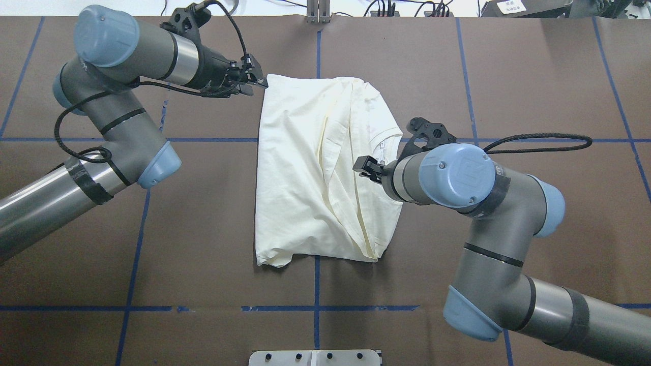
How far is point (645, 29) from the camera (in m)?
1.032
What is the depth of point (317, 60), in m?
0.985
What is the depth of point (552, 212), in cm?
44.7
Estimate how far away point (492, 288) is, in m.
0.441
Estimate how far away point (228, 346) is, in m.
0.731
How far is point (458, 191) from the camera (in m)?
0.407
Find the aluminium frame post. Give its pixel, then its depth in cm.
(318, 11), 99.1 cm
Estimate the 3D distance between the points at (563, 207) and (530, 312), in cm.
13.8
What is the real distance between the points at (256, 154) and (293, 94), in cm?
18.5
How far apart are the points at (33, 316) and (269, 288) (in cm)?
49.0
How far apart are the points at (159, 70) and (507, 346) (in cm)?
82.4
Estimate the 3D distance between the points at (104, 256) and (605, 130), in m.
1.256
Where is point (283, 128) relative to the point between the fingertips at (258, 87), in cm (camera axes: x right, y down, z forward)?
3.4, 6.5, 15.0
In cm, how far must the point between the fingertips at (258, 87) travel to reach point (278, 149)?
17.1
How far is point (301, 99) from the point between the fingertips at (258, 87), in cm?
18.1
